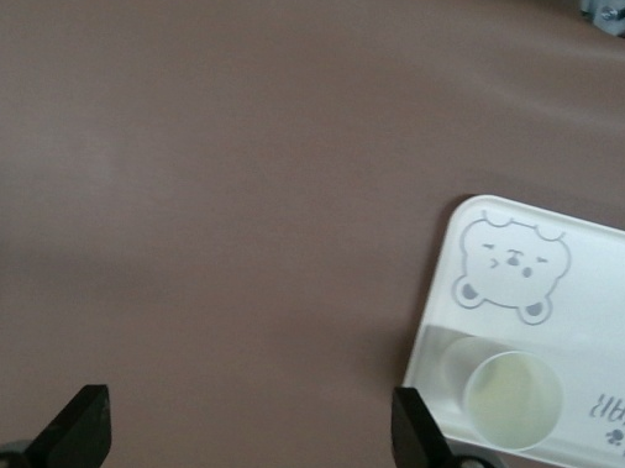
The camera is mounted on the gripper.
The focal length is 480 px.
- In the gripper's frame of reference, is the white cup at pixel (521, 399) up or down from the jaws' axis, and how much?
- down 97 mm
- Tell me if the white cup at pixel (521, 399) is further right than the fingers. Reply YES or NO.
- YES
